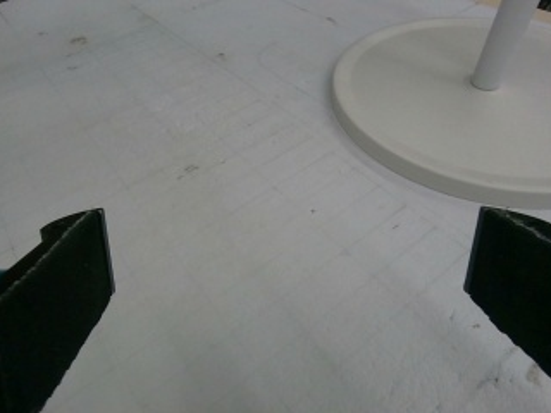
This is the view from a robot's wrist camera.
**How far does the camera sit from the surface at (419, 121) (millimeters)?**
245 mm

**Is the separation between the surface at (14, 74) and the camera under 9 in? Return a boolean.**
False

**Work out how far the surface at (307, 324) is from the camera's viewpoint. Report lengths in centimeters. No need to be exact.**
17 cm

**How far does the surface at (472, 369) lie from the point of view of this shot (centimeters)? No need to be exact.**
16 cm

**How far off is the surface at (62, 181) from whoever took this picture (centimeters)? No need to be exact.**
23 cm

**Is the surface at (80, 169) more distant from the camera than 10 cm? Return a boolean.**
True

